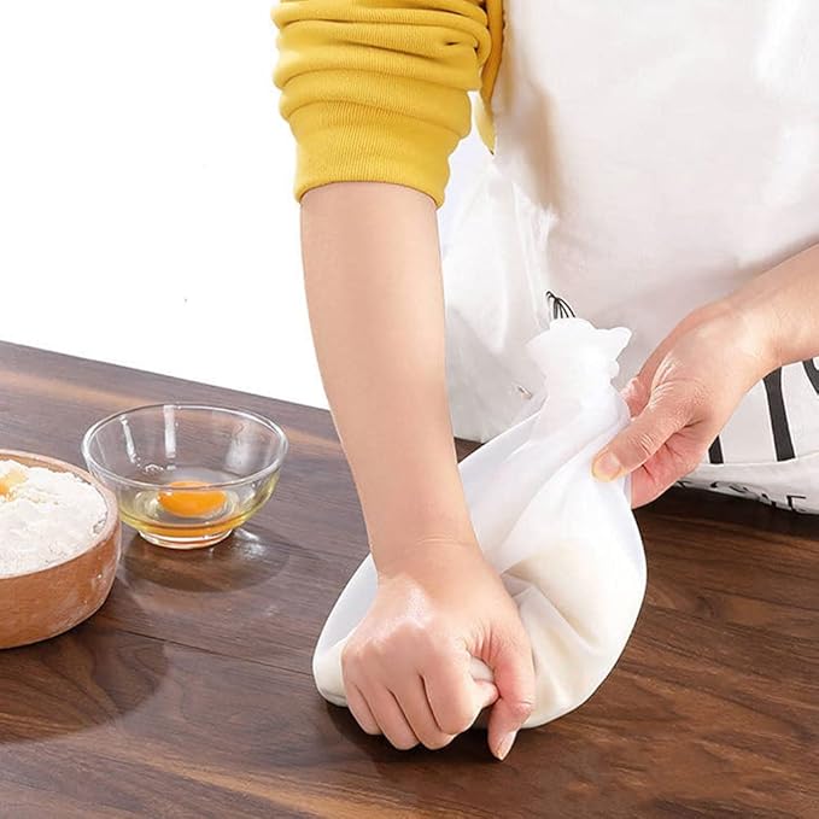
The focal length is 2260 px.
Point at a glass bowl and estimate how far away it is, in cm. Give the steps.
Position in the image: (186, 469)
Edge pixels: (87, 462), (278, 474)
Apparent size = sqrt((278 - 87)^2 + (474 - 462)^2) = 191 px
Real size ≈ 12.6 cm
Distance from the camera = focal length * real size / apparent size = 2260 * 12.6 / 191 = 149.1 cm
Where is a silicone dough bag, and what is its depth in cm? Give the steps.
Position in the image: (544, 528)
Edge pixels: (490, 677), (613, 329)
Apparent size = sqrt((613 - 490)^2 + (677 - 329)^2) = 369 px
Real size ≈ 20.9 cm
Distance from the camera = focal length * real size / apparent size = 2260 * 20.9 / 369 = 128.0 cm
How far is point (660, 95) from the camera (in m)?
1.446
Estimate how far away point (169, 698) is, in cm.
124.9
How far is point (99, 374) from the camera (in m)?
1.632
